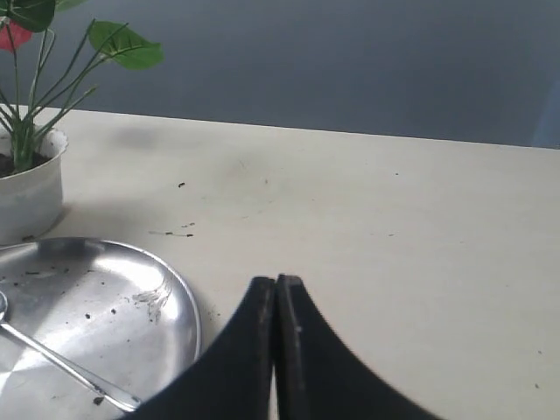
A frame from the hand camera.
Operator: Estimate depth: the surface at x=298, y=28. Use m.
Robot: Maybe 0.882 metres.
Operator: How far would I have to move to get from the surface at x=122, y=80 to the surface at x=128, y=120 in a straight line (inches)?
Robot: Just about 13.7 inches.
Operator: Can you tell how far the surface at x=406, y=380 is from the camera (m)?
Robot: Depth: 0.314 metres.
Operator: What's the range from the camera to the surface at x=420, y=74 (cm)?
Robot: Maybe 90.2 centimetres.
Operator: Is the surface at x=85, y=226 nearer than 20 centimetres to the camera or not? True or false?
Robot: False.
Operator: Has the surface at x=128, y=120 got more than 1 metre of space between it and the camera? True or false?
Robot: False.
